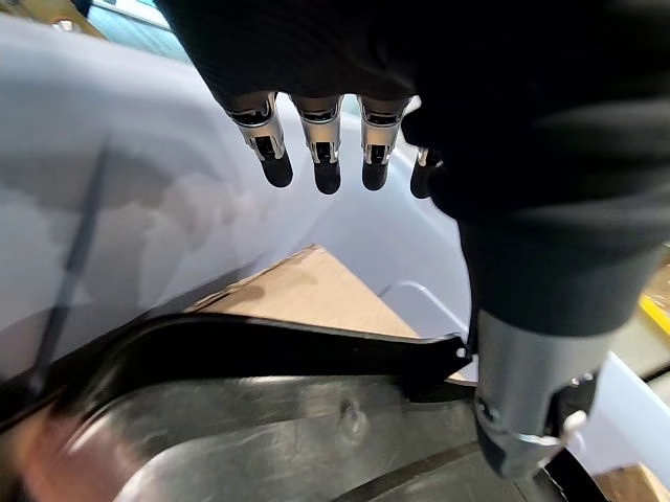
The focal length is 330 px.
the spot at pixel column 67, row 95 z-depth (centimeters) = 10.9
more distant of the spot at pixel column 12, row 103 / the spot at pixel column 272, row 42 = spot at pixel column 12, row 103
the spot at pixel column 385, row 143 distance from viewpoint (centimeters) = 14.7
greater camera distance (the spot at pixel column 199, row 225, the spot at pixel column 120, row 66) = spot at pixel column 199, row 225
